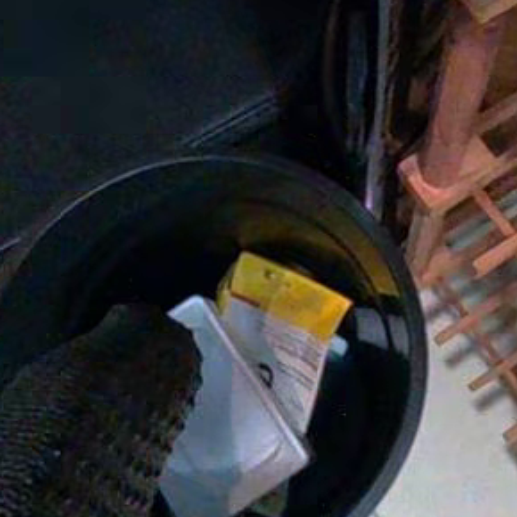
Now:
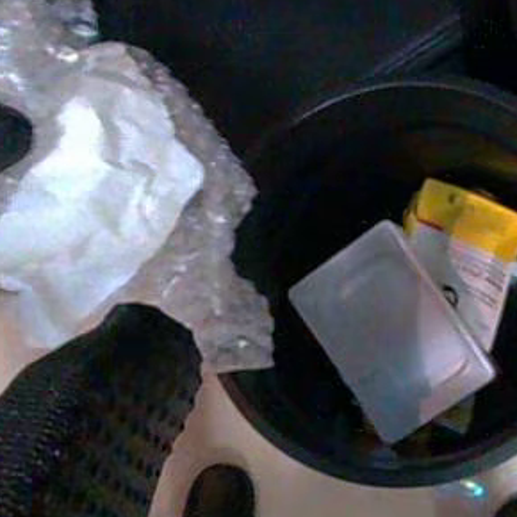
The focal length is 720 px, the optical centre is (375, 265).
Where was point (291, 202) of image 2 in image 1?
[90, 275]
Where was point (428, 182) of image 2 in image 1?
[243, 256]
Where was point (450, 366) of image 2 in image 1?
[263, 451]
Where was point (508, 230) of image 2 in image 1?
[324, 308]
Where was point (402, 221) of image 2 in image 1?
[215, 296]
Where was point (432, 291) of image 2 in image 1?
[245, 372]
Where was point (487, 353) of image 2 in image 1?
[301, 436]
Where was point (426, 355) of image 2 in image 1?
[239, 440]
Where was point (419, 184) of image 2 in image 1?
[234, 258]
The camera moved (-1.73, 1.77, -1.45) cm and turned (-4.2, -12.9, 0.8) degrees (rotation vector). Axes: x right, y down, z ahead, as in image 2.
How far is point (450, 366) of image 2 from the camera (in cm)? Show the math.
Same point in image 1: (263, 451)
Lens distortion: small
Corrected for the turn = (263, 451) rotated by (4.2, 12.9, -0.8) degrees = (429, 394)
Shift in y = 394 − 366 = 28 px
Pixels from centre = 394 − 265 = 129 px
Depth = (focal length × move down − pixels from centre × move ahead) ÷ shift = (720 × 1.77 − 129 × (-1.45)) ÷ 28 = (1274.4 − (-187.05)) ÷ 28 = 1461.45 ÷ 28 = 52.2 cm
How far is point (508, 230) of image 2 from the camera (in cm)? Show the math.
Same point in image 1: (324, 308)
Lens distortion: small
Corrected for the turn = (324, 308) rotated by (4.2, 12.9, -0.8) degrees = (487, 255)
Shift in y = 255 − 230 = 25 px
Pixels from centre = 255 − 265 = -10 px
Depth = (focal length × move down − pixels from centre × move ahead) ÷ shift = (720 × 1.77 − (-10) × (-1.45)) ÷ 25 = (1274.4 − 14.5) ÷ 25 = 1259.9 ÷ 25 = 50.4 cm
